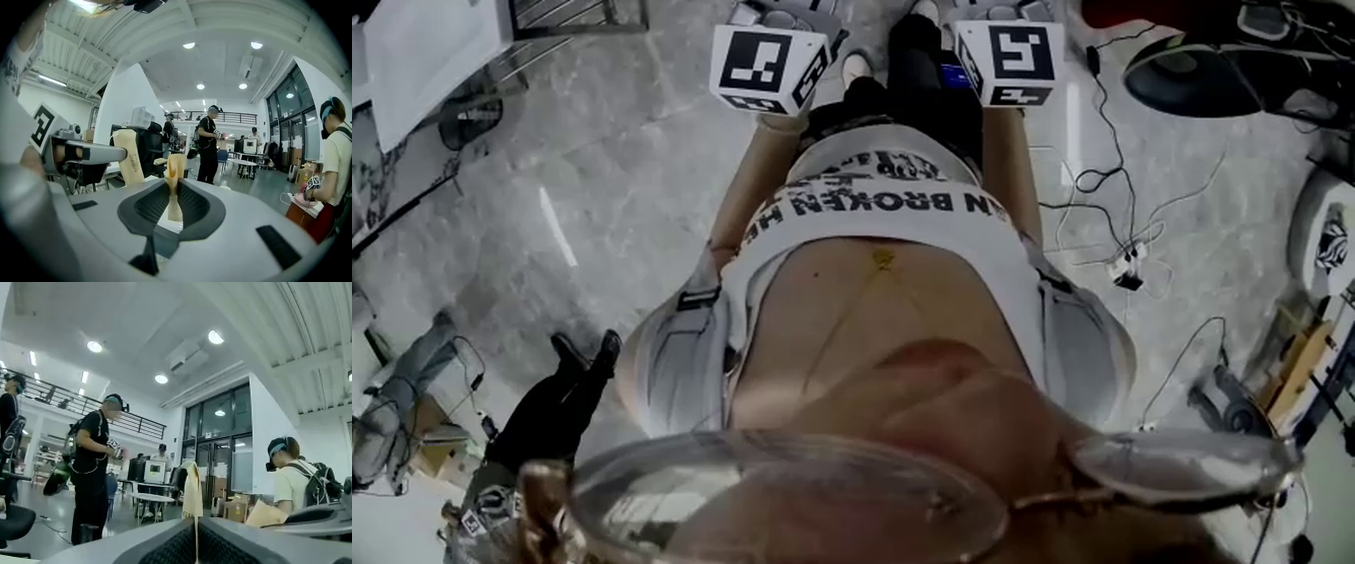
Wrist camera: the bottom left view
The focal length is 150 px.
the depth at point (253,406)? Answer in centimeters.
413.7 centimeters

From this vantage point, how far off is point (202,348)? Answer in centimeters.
525.6 centimeters

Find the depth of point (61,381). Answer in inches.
238.0 inches

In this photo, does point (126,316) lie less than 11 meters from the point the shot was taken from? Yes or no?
yes

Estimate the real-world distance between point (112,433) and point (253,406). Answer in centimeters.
534.1 centimeters

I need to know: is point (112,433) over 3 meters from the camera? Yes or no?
yes

